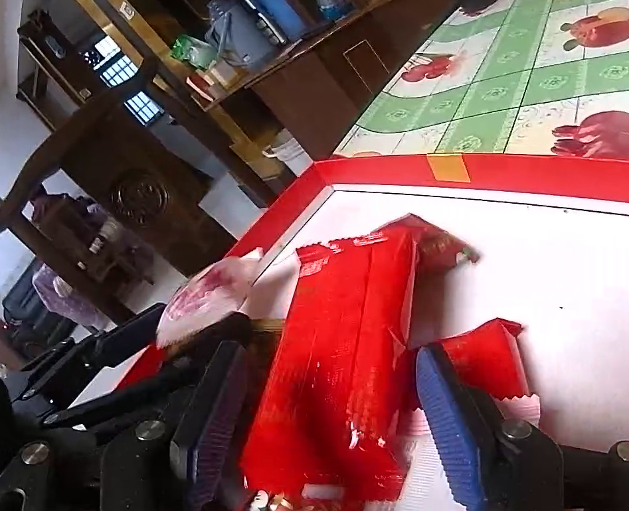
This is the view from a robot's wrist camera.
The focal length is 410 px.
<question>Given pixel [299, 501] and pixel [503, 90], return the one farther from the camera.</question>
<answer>pixel [503, 90]</answer>
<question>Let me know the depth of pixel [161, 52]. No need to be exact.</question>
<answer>180 cm</answer>
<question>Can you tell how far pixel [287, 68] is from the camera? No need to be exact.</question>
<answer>142 cm</answer>
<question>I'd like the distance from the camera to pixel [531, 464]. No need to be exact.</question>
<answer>6 cm</answer>
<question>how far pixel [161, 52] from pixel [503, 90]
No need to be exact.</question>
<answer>200 cm</answer>
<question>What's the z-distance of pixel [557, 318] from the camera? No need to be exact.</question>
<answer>13 cm</answer>
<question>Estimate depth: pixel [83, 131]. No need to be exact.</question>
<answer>57 cm</answer>
